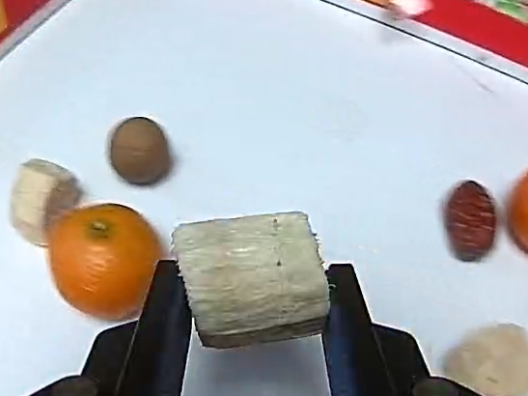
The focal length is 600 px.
Moving the orange at [103, 249] which way, right or left, would make it less off-centre in the picture?

right

In photo terms, if a rope tied to the brown round fruit at [141, 149] is pulled rightwards, does the brown round fruit at [141, 149] move toward the centre or away from the centre?

toward the centre

